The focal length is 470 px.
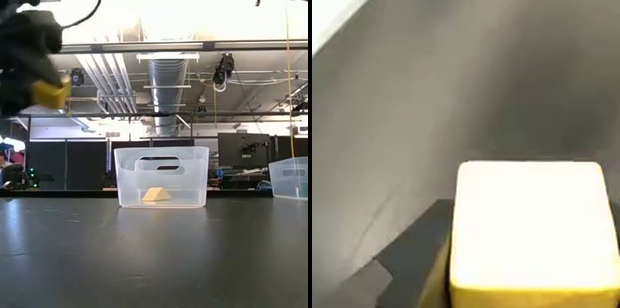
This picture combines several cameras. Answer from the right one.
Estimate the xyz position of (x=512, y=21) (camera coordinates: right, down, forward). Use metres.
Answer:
(0.032, -0.089, 0.314)

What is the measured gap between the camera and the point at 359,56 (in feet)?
0.839

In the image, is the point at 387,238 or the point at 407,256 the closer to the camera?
the point at 407,256

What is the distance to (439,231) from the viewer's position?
0.290 ft

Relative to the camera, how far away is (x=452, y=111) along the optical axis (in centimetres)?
27.2

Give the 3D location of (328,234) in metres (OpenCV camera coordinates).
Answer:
(-0.063, 0.037, 0.222)

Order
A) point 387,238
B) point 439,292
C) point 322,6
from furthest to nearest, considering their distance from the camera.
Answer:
1. point 387,238
2. point 322,6
3. point 439,292

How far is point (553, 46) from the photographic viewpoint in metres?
0.324

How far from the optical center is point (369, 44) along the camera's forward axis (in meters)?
0.261

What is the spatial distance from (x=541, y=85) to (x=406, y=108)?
0.098 meters

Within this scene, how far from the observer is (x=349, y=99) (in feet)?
0.805

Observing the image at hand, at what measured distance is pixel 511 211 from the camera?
0.287 feet

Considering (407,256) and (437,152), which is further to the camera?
(437,152)

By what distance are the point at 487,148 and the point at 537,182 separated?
18.4cm

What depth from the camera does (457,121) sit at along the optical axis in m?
0.271

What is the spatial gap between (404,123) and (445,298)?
18.0cm

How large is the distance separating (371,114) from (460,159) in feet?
0.178

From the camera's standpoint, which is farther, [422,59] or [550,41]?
[550,41]

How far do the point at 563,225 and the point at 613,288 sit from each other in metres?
0.013

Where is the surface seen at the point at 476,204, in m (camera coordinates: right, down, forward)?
(0.002, 0.009, 0.089)

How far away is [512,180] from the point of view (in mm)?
93

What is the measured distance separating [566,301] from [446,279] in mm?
20

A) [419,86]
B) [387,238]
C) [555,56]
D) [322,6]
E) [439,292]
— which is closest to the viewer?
[439,292]
